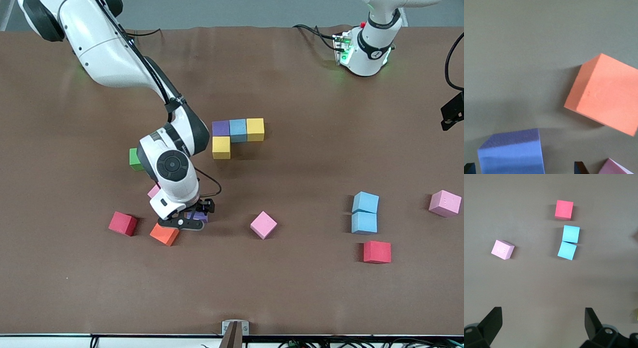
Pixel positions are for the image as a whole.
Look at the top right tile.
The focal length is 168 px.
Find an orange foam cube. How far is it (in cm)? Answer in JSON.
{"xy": [611, 99], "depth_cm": 15.7}
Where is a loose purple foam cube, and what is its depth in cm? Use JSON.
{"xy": [512, 170], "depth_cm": 15.9}
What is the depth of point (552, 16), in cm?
20.9
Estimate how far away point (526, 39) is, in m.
0.21
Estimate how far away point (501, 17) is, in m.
0.21
